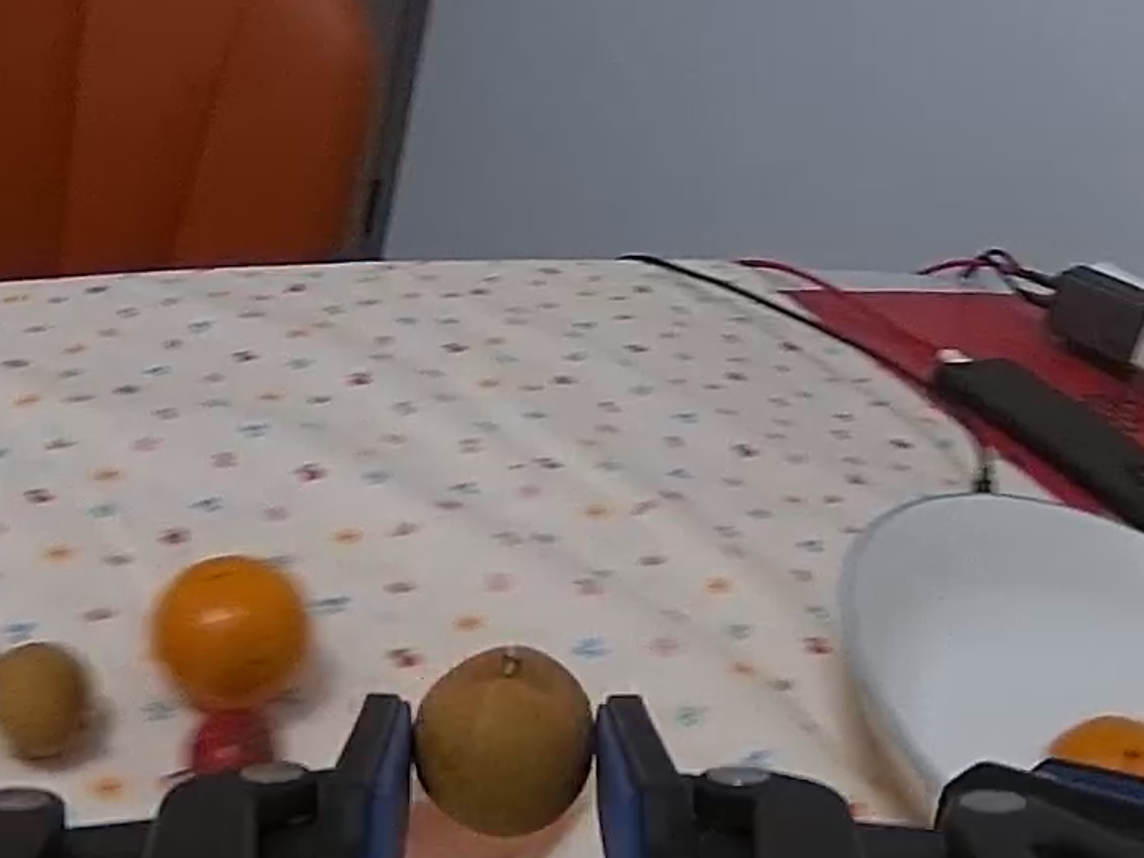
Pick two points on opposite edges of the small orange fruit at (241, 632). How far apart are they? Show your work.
True size ≈ 3.8 cm
Endpoints: (153, 632), (308, 632)
Apparent size = 308 − 153 = 155 px
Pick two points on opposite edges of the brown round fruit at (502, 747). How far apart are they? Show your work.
True size ≈ 2.4 cm
Endpoints: (502, 647), (502, 835)
Apparent size = 835 − 647 = 188 px
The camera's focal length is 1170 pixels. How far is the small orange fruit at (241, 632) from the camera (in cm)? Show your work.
Depth = focal length × true size / apparent size = 1170 × 3.8 / 155 = 28.7 cm
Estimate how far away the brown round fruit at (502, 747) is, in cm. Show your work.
Depth = focal length × true size / apparent size = 1170 × 2.4 / 188 = 14.9 cm
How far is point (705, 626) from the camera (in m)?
0.36
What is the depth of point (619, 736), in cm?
13.3
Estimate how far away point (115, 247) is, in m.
0.95
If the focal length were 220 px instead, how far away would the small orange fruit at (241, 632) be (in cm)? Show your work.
Depth = focal length × true size / apparent size = 220 × 3.8 / 155 = 5.4 cm
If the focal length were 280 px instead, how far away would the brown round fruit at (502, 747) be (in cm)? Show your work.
Depth = focal length × true size / apparent size = 280 × 2.4 / 188 = 3.6 cm
